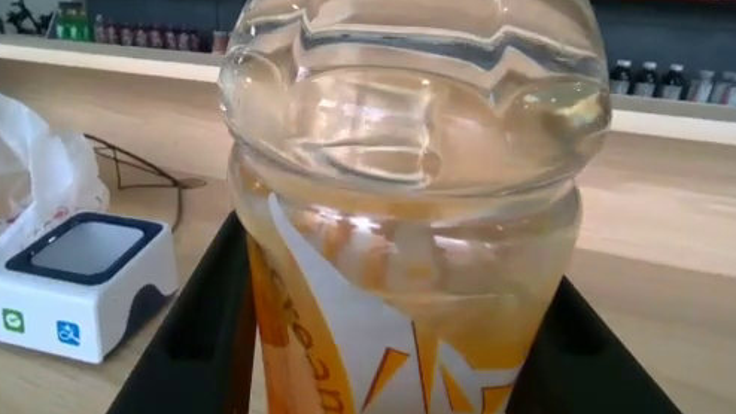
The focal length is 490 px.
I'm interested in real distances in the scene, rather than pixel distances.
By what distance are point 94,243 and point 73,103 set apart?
0.527 metres

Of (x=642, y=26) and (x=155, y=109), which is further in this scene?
(x=642, y=26)

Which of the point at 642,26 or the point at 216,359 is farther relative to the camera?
the point at 642,26

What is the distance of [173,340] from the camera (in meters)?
0.079

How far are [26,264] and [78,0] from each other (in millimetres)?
2146

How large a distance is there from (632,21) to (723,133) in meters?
1.496

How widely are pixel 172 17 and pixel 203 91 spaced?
1.658m

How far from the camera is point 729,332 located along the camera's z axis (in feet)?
1.431

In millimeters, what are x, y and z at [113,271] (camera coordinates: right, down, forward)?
(-187, 48, 342)

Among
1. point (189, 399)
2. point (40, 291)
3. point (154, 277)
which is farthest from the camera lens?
point (154, 277)

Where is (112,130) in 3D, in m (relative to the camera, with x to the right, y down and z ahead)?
(-0.417, -0.125, 0.769)

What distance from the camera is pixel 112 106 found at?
0.753 meters

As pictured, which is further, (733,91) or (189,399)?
(733,91)

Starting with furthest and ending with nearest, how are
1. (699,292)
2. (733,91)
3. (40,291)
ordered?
(733,91), (699,292), (40,291)

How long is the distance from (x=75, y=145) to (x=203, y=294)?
54.0 cm

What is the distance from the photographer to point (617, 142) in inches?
20.72

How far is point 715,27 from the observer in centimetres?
162.4

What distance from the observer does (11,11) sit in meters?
2.080

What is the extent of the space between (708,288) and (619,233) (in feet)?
0.314

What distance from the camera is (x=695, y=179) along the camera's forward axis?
509 millimetres

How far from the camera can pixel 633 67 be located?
162.5 cm

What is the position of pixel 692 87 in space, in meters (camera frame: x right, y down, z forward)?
(0.975, -0.361, 1.555)

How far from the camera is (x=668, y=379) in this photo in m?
0.375
